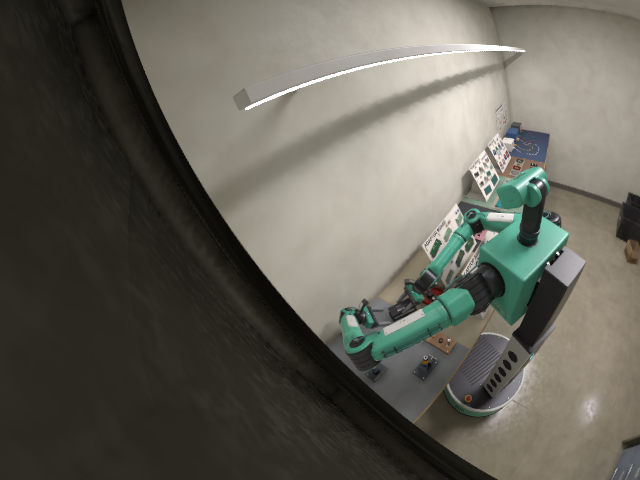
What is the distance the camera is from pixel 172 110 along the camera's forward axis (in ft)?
1.725

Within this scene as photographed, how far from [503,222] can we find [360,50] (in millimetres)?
962

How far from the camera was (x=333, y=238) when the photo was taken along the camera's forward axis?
1026mm

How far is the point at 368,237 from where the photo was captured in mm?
1161

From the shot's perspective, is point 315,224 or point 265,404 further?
point 315,224

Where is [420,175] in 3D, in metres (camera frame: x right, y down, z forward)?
(0.577, -0.370, 1.290)

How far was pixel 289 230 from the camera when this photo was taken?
0.884 m

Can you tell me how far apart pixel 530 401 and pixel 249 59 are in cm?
242.8

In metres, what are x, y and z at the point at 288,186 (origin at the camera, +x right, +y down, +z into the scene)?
(-0.109, -0.185, 0.827)

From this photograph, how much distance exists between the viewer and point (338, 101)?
83.4 centimetres

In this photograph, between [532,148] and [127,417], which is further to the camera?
[532,148]

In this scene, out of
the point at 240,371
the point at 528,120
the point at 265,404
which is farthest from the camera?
the point at 528,120

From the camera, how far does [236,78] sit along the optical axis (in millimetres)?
598

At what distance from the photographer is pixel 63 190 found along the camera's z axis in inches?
5.08

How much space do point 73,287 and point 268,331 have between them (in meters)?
1.082

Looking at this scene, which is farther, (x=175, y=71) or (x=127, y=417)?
(x=175, y=71)

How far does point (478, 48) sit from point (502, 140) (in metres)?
1.912

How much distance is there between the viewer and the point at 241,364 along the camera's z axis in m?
0.371

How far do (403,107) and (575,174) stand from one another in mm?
3260

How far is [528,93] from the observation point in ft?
6.409

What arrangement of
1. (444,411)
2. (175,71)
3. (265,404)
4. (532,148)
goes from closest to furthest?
(265,404) → (175,71) → (444,411) → (532,148)

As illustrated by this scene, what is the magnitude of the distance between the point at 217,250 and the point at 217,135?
16.14 inches

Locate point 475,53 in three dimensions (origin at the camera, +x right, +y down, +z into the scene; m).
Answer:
(1.398, -1.676, 1.425)
